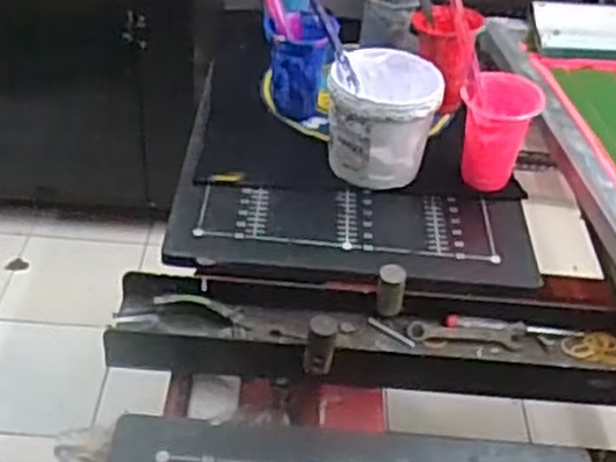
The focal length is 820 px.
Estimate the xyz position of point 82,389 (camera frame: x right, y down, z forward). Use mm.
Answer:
(-467, 328, 1692)

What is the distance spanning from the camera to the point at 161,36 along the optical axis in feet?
5.40

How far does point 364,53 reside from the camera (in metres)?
0.96

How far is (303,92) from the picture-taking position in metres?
1.01

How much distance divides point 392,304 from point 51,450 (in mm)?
999

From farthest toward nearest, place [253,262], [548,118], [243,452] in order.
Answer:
[548,118] > [253,262] > [243,452]

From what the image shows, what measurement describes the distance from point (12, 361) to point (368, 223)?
1.09m

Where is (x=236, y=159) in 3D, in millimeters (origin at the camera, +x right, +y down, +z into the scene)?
(-84, -83, 953)

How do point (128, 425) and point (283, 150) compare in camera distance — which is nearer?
point (128, 425)

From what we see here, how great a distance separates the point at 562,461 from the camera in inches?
26.52

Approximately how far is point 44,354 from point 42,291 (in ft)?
0.57

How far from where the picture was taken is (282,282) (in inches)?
31.38

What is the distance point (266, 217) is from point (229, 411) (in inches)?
8.50

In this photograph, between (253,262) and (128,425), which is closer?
(128,425)

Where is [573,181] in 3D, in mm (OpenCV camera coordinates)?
(286, -53, 884)

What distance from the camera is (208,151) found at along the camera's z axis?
960 mm

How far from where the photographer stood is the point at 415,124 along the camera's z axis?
886mm

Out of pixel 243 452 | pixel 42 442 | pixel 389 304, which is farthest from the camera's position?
pixel 42 442

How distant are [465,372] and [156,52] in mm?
1137

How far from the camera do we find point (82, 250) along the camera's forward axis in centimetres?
191.4

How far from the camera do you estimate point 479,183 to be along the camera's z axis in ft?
3.07

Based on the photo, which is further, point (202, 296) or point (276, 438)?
point (202, 296)

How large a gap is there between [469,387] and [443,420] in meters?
0.97
